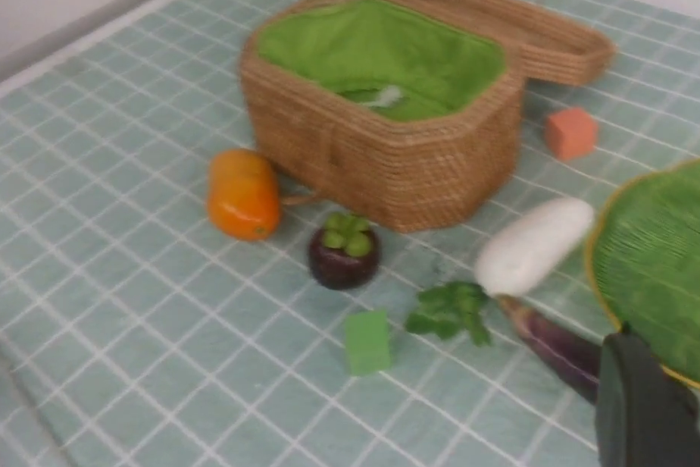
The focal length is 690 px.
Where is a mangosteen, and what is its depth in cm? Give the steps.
Pixel: (344, 244)
Edge pixels: (343, 213), (343, 289)
Size in the image = 289 − 213 = 76 px
Actual size ≈ 6.5 cm
Depth = focal length × actual size ÷ size in the image = 690 × 6.5 ÷ 76 = 59.0 cm
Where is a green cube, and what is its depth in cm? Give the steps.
Pixel: (367, 327)
Edge pixels: (363, 312), (371, 372)
Size in the image = √((371 − 363)² + (372 − 312)²) = 61 px
Actual size ≈ 4.6 cm
Depth = focal length × actual size ÷ size in the image = 690 × 4.6 ÷ 61 = 52.0 cm
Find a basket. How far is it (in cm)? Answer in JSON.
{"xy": [566, 51], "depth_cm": 73.8}
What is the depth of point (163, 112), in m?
0.81
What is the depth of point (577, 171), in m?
0.68
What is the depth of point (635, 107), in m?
0.74
